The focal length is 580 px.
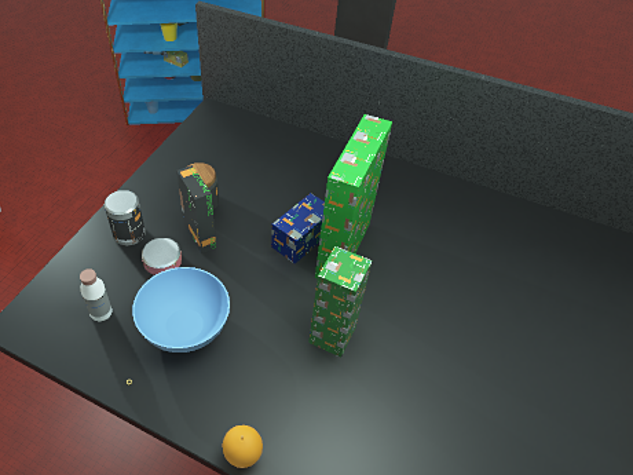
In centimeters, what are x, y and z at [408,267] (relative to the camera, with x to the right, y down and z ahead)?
(19.5, 6.6, 129.3)

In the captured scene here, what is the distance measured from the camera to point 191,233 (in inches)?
50.28

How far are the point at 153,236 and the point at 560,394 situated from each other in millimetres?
883

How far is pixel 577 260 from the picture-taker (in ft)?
4.41

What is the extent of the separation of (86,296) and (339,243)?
1.647ft

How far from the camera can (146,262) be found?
120.0 cm

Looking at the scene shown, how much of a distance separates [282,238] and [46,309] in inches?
20.41

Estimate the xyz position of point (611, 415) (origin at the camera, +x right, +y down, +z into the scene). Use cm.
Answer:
(52.2, 31.8, 111.1)

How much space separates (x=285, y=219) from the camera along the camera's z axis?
1.25 metres

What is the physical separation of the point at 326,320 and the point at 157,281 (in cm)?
35.3

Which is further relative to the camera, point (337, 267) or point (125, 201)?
point (125, 201)

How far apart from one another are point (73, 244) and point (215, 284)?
371 mm

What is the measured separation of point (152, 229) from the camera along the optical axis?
130.5cm

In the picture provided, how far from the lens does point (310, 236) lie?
4.120ft

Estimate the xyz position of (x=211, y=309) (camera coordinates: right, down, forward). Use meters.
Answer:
(-0.215, 0.146, 1.160)

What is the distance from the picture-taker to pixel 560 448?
3.477ft

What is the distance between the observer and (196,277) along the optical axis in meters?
1.16

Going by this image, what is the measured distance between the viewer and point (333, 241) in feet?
3.76

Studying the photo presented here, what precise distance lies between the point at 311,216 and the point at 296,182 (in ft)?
0.67
